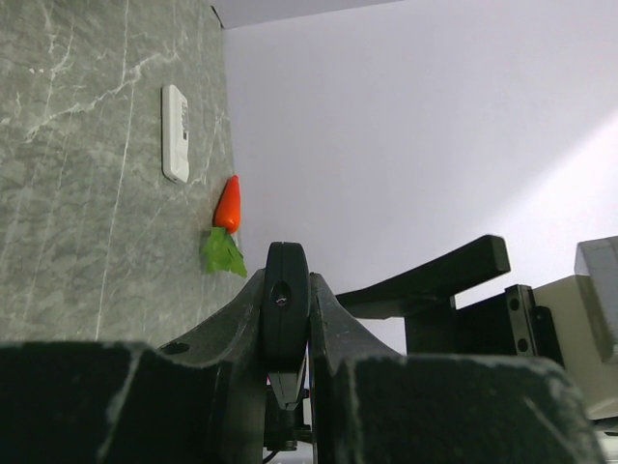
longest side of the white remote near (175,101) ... 13.4 centimeters
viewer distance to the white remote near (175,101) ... 51.4 centimeters
